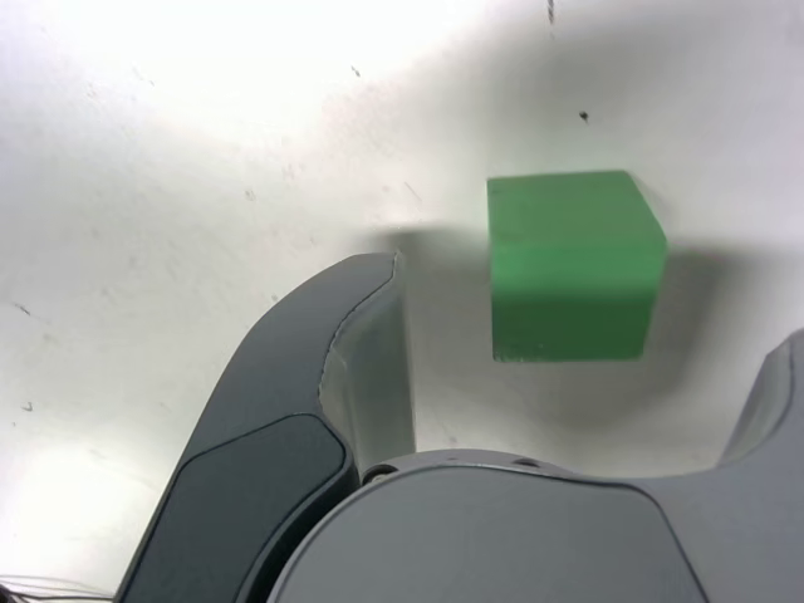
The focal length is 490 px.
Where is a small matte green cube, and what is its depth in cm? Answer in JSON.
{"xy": [570, 265], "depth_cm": 11.8}
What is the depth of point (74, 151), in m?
0.159
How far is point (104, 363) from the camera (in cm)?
22.5
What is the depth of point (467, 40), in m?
0.126
